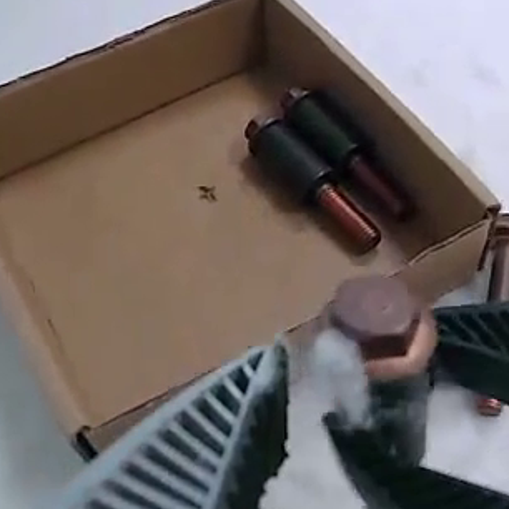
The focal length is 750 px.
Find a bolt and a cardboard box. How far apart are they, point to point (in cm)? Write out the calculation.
Bolt: at (273, 145), depth ≈ 30.5 cm
Cardboard box: at (145, 255), depth ≈ 29.2 cm
Offset across the image ≈ 6.6 cm
Depth offset = 30.5 - 29.2 = 1.3 cm
Total distance = √(offset across the image² + depth offset²) = √(6.6² + 1.3²) = 6.7 cm
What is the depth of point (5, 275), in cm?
24.9
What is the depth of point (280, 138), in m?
0.305
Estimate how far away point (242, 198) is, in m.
0.305
